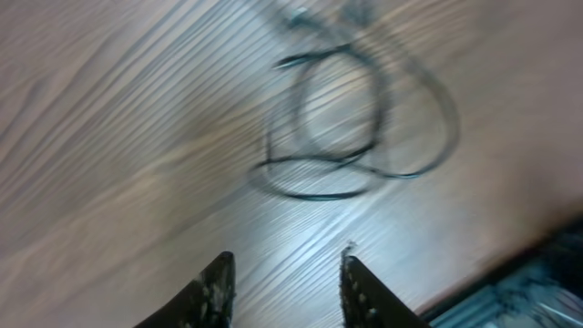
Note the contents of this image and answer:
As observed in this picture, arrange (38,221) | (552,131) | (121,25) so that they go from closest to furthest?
(121,25) < (38,221) < (552,131)

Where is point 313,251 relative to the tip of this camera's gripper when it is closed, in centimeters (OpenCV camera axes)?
(2.7, 7.3, 26.7)

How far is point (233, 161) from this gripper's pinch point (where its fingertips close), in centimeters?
23.8

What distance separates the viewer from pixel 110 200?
1.029 feet

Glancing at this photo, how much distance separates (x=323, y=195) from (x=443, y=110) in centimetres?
16.9

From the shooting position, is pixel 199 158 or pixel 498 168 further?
pixel 498 168

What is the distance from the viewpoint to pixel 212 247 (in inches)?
13.50

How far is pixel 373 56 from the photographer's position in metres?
0.314

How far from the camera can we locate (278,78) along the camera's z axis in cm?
30.6

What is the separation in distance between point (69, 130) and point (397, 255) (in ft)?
1.306

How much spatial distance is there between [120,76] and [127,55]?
0.022m

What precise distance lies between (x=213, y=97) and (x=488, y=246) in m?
0.403

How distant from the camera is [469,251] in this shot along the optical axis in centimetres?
39.6

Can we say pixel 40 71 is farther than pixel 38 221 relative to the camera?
No

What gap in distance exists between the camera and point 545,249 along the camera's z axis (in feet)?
1.305

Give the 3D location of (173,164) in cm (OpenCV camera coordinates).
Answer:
(-12.6, 0.0, 31.3)

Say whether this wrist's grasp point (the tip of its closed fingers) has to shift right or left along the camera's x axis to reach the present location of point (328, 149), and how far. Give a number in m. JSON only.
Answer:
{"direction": "right", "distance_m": 0.041}

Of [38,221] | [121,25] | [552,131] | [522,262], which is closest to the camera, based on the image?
[121,25]

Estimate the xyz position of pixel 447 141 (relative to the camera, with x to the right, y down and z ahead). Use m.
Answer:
(0.184, -0.027, 0.351)

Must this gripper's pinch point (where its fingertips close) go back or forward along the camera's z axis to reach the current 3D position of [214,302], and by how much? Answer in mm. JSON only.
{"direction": "back", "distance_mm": 24}

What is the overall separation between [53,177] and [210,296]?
1.065ft

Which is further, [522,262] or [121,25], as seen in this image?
[522,262]

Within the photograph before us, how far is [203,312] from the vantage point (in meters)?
0.064

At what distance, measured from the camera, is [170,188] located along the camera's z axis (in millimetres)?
319

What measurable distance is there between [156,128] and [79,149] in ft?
0.260

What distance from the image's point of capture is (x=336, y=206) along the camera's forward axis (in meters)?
0.352

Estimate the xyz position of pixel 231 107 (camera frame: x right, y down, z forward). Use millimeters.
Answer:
(-63, -59, 307)
